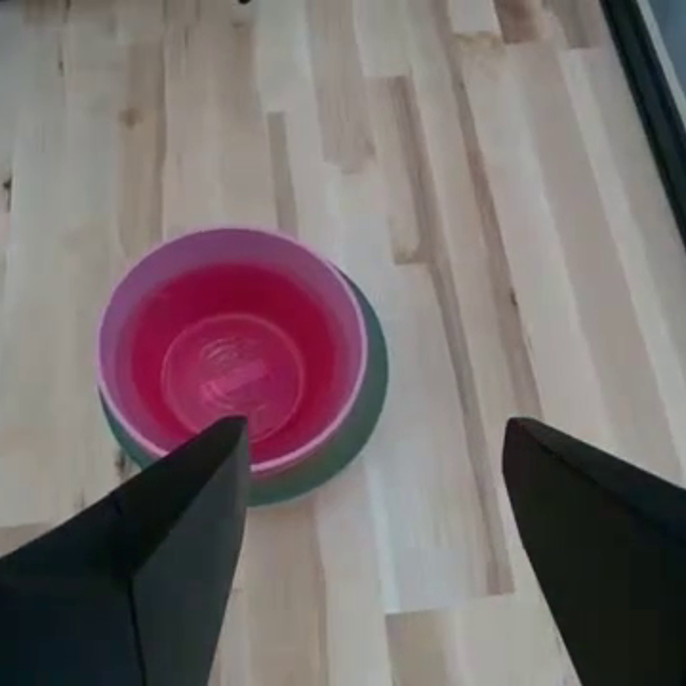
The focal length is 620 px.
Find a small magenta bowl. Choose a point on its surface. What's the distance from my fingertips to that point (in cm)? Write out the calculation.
Where the fingertips would meet: pixel (381, 450), depth ≈ 10.9 cm
Small magenta bowl: pixel (233, 324), depth ≈ 41.4 cm
Ahead = object depth − fingertip depth = 41.4 − 10.9 = 30.5 cm
Right of the fingertips ≈ -6.9 cm
Down from the fingertips ≈ -3.2 cm
Total distance = √(ahead² + right² + down²) = √(30.5² + (-6.9)² + (-3.2)²) = 31.4 cm
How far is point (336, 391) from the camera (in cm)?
36.2
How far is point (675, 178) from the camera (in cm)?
49.4
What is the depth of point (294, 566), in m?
0.41
